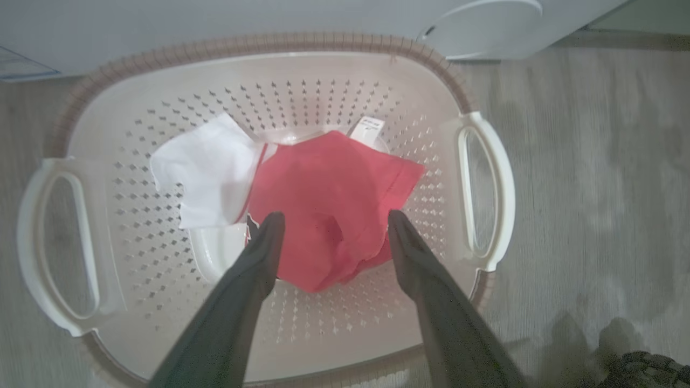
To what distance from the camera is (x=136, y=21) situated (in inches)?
6.59

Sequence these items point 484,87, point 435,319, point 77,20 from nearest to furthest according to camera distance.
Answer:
point 435,319, point 77,20, point 484,87

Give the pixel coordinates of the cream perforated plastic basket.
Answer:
[324, 67]

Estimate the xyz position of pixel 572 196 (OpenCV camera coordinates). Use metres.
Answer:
(0.380, -0.014, 0.429)

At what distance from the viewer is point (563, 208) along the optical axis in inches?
16.79

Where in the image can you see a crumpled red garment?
(324, 178)

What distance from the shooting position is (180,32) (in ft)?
0.601

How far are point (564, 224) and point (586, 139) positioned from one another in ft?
0.478

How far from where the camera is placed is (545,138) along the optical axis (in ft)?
1.343

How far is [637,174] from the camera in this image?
0.453m

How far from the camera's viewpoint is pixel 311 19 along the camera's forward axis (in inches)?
7.47

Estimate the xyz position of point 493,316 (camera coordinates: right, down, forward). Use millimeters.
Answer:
(235, 176, 412)

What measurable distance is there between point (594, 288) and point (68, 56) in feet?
2.415

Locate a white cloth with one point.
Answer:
(205, 173)

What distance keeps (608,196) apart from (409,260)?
572 millimetres

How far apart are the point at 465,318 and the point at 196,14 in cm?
22.9

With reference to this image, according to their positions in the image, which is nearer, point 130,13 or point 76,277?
point 130,13

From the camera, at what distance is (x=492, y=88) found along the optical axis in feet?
1.265

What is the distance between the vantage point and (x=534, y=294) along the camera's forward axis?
1.394 ft

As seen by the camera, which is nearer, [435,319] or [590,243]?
[435,319]
